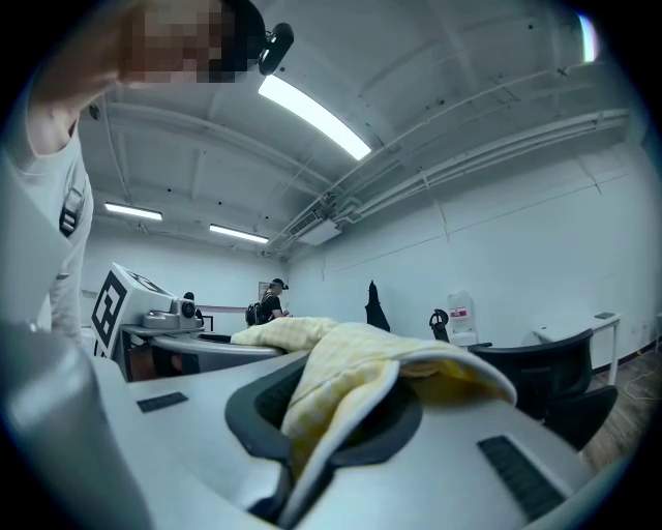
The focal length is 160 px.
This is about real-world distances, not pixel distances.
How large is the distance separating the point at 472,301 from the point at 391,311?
111.0cm

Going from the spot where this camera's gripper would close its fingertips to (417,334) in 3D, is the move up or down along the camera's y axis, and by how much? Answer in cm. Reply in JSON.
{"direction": "down", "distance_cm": 84.6}

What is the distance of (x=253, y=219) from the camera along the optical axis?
317.2 centimetres

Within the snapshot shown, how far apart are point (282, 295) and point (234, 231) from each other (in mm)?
2453

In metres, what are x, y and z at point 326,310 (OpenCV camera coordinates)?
(-0.093, 0.871, 3.234)

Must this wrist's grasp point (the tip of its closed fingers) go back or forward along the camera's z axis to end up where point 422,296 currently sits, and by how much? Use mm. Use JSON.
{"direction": "forward", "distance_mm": 1820}

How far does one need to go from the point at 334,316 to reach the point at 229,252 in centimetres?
314.3

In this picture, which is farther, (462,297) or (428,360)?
(462,297)

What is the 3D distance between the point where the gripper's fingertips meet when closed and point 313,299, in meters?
3.582

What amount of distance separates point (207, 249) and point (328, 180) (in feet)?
10.872

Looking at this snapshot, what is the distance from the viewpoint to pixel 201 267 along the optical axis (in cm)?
309.0

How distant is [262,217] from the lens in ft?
10.113

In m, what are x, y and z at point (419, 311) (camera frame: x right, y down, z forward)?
(1.211, 0.574, 1.919)

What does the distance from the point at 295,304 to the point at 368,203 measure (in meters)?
3.245

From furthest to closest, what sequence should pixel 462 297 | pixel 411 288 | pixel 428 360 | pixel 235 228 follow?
pixel 235 228 → pixel 411 288 → pixel 462 297 → pixel 428 360

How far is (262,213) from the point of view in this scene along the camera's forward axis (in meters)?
3.027

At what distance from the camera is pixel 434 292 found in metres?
1.812

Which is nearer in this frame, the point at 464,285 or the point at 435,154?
the point at 464,285

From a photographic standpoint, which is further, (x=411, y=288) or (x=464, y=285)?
(x=411, y=288)

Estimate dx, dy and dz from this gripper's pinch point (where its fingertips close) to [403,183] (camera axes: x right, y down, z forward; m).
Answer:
(0.929, -1.129, 1.603)

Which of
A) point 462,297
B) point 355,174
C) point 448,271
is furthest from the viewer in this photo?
point 355,174

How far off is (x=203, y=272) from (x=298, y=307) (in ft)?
8.397

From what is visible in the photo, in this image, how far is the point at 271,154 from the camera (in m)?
1.919

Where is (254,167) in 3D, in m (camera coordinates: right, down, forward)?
(-1.088, -1.464, 1.870)

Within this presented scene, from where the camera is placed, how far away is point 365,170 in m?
2.305

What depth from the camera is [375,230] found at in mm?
2646

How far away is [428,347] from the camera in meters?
0.077
